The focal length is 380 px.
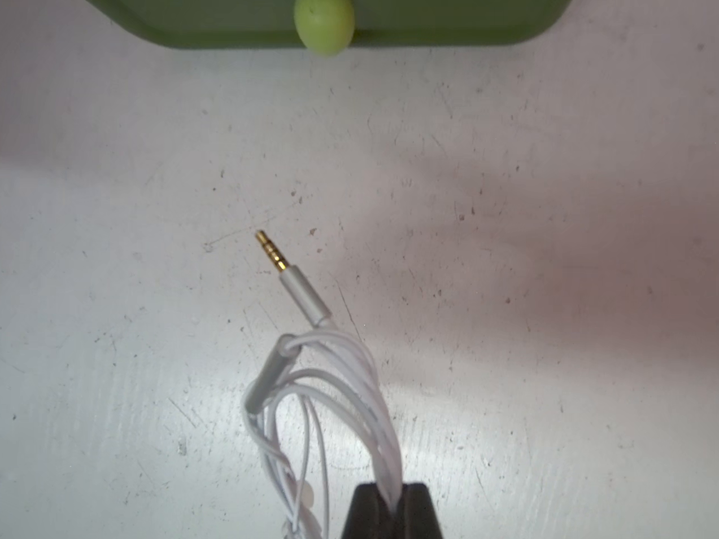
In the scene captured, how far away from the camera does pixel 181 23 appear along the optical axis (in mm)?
186

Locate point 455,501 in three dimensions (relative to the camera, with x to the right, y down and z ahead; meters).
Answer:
(0.051, 0.114, 0.189)

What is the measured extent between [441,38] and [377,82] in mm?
36

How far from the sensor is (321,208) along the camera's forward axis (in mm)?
201

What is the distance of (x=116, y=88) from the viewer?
0.715 feet

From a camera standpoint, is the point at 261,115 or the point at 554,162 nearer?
the point at 554,162

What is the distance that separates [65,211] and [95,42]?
84 mm

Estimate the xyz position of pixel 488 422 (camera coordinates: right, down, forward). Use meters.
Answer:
(0.067, 0.074, 0.186)

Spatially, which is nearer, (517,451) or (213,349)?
(517,451)

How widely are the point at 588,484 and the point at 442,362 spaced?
0.312ft

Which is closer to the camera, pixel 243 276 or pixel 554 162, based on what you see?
pixel 554 162

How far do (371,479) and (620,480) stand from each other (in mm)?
128

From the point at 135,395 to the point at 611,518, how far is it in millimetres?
259

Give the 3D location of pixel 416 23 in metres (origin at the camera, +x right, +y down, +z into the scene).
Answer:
(0.027, -0.103, 0.175)

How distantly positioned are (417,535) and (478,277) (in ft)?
0.44

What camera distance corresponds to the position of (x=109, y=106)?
0.717 ft

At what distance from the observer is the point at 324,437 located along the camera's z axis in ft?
0.66

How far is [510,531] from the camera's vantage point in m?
0.18

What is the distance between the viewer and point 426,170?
19.2 cm

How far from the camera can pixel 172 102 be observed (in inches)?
8.39

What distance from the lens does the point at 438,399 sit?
0.19 meters
